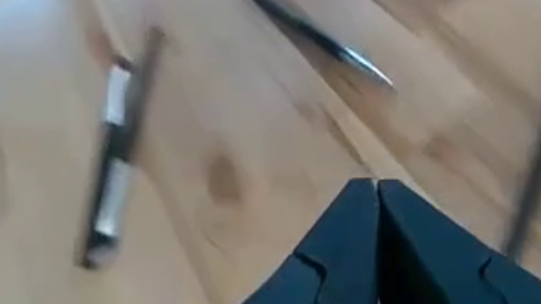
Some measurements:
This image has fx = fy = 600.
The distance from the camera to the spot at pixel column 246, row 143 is 281 millimeters.
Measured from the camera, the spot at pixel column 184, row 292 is 255 millimeters away.
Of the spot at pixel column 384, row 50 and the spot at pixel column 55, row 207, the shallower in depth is the spot at pixel column 384, row 50.
